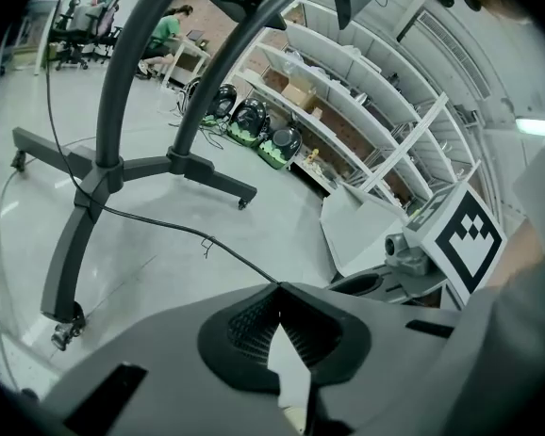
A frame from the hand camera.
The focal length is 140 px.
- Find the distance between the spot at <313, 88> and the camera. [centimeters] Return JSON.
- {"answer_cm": 109.6}
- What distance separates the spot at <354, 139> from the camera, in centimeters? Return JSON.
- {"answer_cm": 171.8}
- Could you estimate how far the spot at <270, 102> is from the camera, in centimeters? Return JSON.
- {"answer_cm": 177.5}
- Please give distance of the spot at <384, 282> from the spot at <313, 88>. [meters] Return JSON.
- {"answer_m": 1.717}
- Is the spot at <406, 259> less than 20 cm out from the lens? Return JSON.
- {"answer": true}
